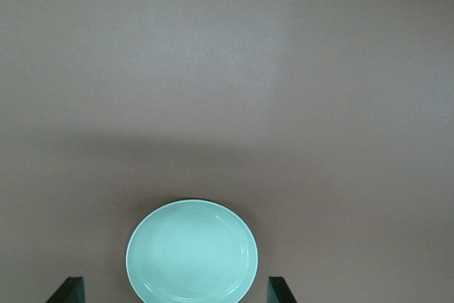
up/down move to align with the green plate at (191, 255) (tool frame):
down 112 millimetres
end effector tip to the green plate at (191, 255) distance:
349 millimetres
